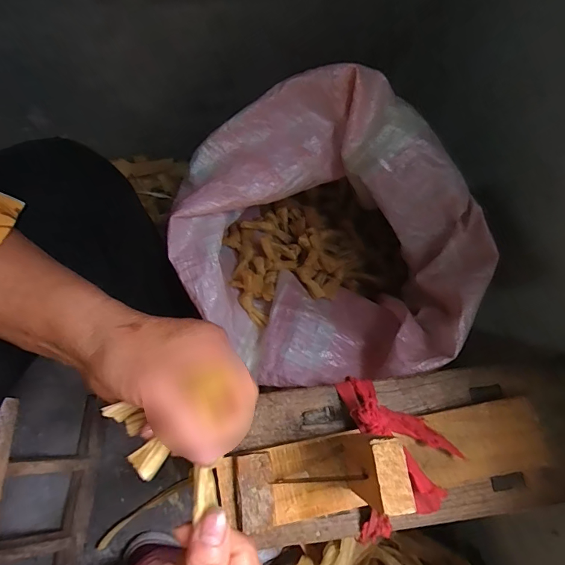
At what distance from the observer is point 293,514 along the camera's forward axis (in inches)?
13.08

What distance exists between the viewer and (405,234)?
464 millimetres

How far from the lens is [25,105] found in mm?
612

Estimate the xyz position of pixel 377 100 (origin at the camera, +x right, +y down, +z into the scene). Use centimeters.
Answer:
(9.9, -18.9, 43.4)

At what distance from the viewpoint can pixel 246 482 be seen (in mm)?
327

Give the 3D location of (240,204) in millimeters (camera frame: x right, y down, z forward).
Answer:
(-46, -85, 457)

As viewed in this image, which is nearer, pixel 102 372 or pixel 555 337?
pixel 102 372

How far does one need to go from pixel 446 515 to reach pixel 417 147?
0.342m

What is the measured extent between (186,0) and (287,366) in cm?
44.7

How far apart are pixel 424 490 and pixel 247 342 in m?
0.255

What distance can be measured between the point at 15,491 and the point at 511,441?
2.378 feet

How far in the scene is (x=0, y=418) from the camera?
1.389ft

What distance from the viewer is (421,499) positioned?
0.333 metres

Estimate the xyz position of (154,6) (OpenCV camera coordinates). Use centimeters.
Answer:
(-15.3, -32.9, 49.9)

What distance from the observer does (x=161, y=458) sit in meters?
0.242

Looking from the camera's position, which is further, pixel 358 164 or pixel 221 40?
pixel 221 40

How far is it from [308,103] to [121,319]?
1.039ft

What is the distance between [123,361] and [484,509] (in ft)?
1.090

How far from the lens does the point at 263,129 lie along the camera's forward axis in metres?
0.468

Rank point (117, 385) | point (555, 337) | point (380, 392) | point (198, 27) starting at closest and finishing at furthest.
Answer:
point (117, 385) → point (380, 392) → point (555, 337) → point (198, 27)

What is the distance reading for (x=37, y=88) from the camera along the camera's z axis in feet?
1.917

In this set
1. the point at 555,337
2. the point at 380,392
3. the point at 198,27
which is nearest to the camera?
the point at 380,392
